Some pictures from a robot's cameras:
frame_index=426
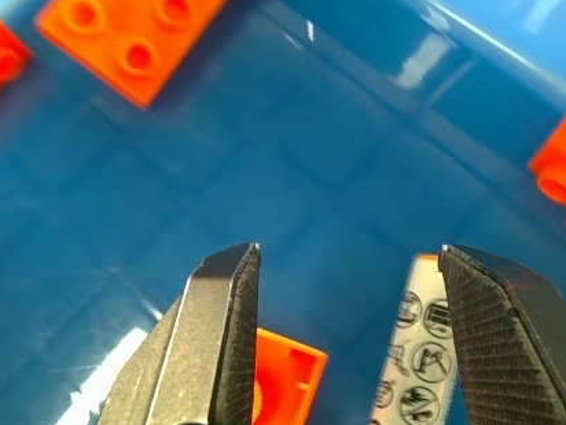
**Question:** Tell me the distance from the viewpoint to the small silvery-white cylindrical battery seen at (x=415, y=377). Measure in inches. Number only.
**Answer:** 4.4

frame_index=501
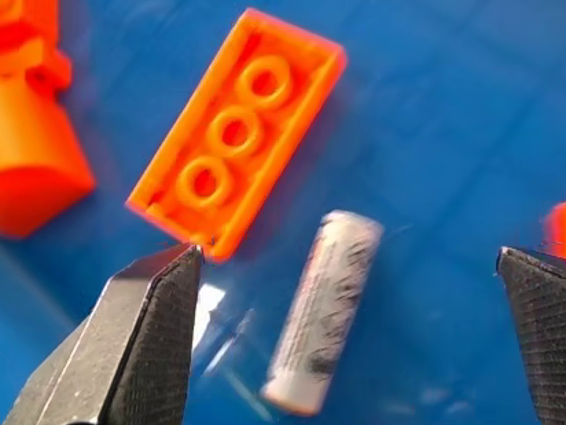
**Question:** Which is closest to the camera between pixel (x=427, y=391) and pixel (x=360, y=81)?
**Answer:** pixel (x=427, y=391)

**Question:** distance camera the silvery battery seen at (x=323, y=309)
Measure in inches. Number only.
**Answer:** 5.2

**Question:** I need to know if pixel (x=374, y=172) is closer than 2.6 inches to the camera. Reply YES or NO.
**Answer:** NO

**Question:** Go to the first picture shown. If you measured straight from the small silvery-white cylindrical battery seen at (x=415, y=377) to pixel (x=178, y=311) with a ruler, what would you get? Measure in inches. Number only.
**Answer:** 2.3

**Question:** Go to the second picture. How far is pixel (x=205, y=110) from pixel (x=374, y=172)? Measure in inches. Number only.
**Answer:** 2.0

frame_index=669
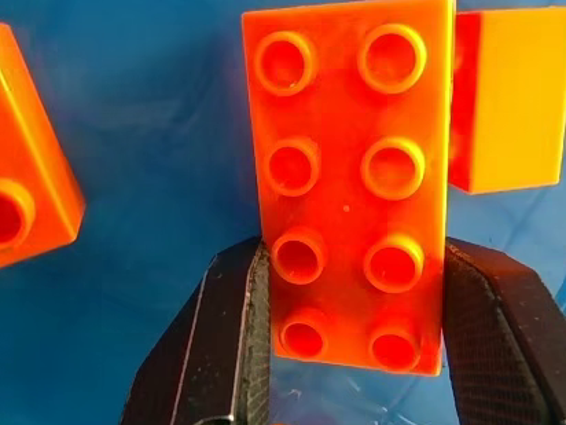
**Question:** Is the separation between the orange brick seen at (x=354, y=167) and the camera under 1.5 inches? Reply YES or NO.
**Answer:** NO

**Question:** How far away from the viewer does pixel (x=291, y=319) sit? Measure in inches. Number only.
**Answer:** 3.5

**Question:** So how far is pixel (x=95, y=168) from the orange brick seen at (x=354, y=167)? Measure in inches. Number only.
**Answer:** 1.7

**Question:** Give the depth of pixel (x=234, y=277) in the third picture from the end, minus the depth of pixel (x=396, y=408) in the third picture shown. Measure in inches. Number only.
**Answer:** -1.6

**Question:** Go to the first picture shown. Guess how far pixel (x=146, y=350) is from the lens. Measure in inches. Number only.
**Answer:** 2.8

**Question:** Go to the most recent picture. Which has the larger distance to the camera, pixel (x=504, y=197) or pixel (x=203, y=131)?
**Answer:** pixel (x=504, y=197)

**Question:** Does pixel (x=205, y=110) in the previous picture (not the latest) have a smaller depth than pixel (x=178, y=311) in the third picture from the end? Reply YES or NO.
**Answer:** NO

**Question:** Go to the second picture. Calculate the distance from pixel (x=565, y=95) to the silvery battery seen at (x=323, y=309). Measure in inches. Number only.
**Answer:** 3.2

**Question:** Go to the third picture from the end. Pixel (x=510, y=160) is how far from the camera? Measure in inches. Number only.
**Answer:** 5.0

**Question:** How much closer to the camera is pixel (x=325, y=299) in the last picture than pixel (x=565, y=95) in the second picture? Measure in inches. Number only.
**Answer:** 2.0

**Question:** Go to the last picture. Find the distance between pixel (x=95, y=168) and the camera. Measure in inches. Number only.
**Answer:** 3.6

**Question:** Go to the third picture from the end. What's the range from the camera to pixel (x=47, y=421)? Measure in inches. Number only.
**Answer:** 4.9

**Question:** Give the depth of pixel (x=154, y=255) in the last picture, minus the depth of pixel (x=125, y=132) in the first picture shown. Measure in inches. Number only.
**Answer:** -1.6

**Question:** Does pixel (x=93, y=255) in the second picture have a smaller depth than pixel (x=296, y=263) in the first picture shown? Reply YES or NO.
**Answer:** NO

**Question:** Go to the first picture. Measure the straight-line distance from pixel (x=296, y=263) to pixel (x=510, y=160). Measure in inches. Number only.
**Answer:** 2.2

